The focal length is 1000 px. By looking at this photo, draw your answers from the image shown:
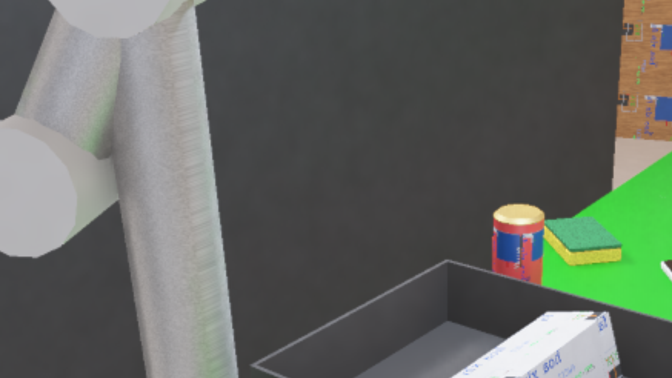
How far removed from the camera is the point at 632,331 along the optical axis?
37.67 inches

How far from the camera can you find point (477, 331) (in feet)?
3.56

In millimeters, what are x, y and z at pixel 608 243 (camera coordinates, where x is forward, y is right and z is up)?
(1251, 341, -69)

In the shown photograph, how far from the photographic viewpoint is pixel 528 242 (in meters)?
1.04

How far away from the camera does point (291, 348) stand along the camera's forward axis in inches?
36.07

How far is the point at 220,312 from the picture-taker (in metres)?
0.59

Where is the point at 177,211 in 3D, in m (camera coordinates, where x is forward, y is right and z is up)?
(0.554, -0.087, -0.013)

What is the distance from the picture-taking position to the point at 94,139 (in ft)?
1.78

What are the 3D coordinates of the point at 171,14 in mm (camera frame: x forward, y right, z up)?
(525, -85, 90)

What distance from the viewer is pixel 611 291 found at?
117.4 centimetres

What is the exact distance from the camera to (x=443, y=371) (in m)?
1.00

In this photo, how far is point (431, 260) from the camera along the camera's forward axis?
165.5cm
